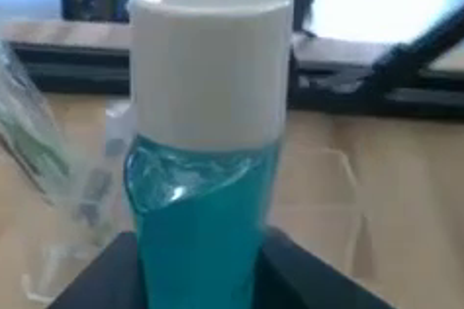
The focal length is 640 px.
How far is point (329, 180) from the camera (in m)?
0.48
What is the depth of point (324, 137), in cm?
53.0
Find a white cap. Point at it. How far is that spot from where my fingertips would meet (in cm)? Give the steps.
Where the fingertips would meet: pixel (200, 247), depth ≈ 11.0 cm
White cap: pixel (212, 22), depth ≈ 7.9 cm
Ahead = object depth − fingertip depth = 7.9 − 11.0 = -3.1 cm
Right of the fingertips ≈ -0.1 cm
Down from the fingertips ≈ -3.3 cm
Distance = √(ahead² + right² + down²) = √((-3.1)² + (-0.1)² + (-3.3)²) = 4.5 cm
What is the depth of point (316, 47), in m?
0.68
